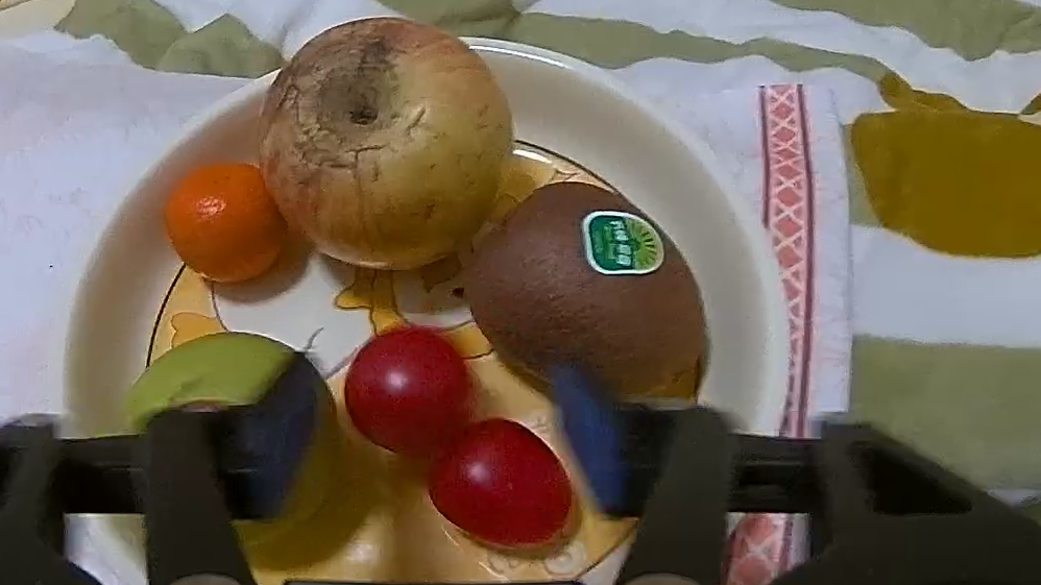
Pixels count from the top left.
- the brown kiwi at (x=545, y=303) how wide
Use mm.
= 60
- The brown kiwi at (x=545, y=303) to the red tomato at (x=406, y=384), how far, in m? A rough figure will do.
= 0.04
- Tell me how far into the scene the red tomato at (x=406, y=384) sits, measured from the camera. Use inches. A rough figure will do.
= 7
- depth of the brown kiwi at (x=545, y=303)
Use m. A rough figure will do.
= 0.19
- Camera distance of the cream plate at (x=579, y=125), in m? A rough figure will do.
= 0.25
